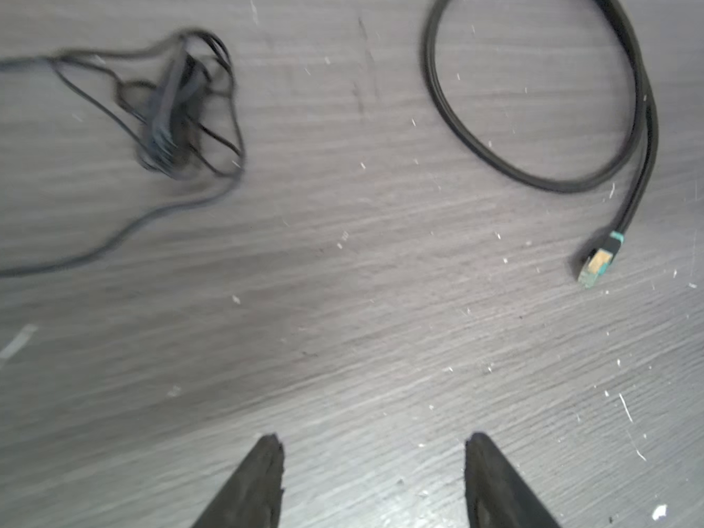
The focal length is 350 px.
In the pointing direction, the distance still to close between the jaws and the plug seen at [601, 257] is 0.134 meters.
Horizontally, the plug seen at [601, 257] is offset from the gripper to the right.
